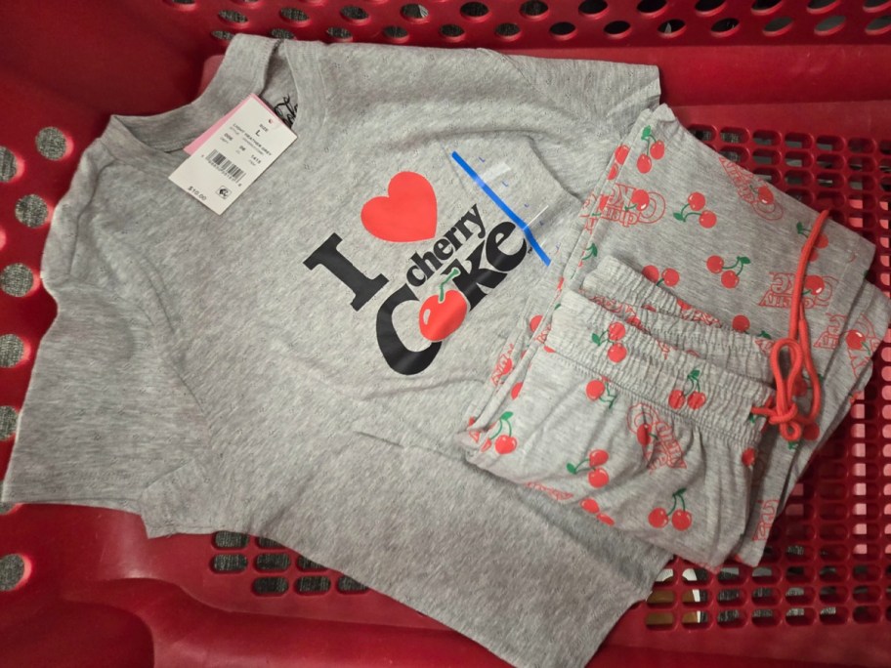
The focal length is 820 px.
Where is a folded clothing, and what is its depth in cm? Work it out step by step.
Pixel: (636, 426)
Edges: (513, 379), (750, 476)
Size in the image = sqrt((750 - 513)^2 + (476 - 379)^2) = 256 px
Real size: about 19.0 cm
Depth = focal length * real size / size in the image = 820 * 19.0 / 256 = 60.9 cm
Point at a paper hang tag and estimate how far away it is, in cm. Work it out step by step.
Pixel: (233, 154)
Edges: (189, 193), (275, 114)
Size in the image = sqrt((275 - 189)^2 + (193 - 114)^2) = 117 px
Real size: about 9.4 cm
Depth = focal length * real size / size in the image = 820 * 9.4 / 117 = 65.9 cm
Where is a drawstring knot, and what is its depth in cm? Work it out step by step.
Pixel: (796, 355)
Edges: (786, 439), (824, 211)
Size in the image = sqrt((824 - 786)^2 + (439 - 211)^2) = 231 px
Real size: about 17.5 cm
Depth = focal length * real size / size in the image = 820 * 17.5 / 231 = 62.1 cm
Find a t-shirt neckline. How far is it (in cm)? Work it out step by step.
Pixel: (217, 103)
Edges: (111, 151), (317, 58)
Size in the image = sqrt((317 - 111)^2 + (151 - 58)^2) = 226 px
Real size: about 18.0 cm
Depth = focal length * real size / size in the image = 820 * 18.0 / 226 = 65.3 cm
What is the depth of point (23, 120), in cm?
61.3
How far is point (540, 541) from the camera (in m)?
0.65
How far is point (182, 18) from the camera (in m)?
0.68
